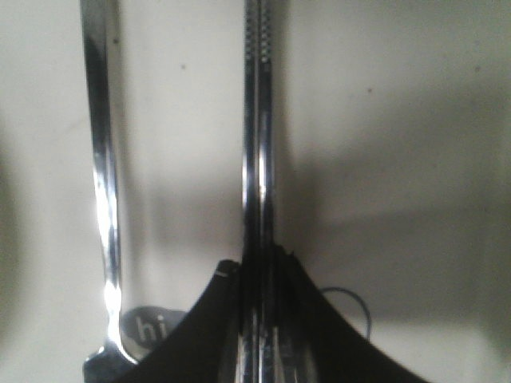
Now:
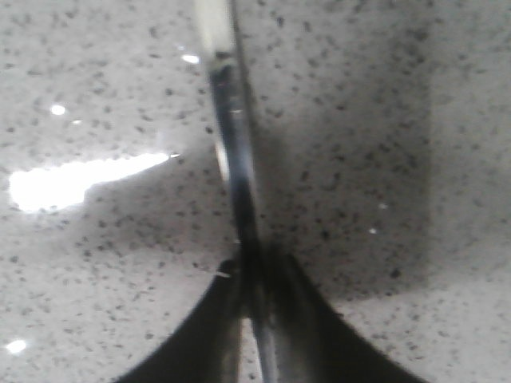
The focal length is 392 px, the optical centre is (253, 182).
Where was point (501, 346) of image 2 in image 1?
out of view
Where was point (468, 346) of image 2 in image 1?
out of view
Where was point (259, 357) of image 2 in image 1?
out of view
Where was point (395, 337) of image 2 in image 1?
out of view
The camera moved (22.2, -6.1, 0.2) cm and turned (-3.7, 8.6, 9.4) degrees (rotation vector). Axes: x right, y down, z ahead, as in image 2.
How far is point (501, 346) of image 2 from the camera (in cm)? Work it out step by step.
In image 1: out of view, so can't triangulate
Estimated depth ~ 13.7 cm
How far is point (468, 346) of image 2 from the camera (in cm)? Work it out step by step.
In image 1: out of view, so can't triangulate
Estimated depth ~ 13.6 cm
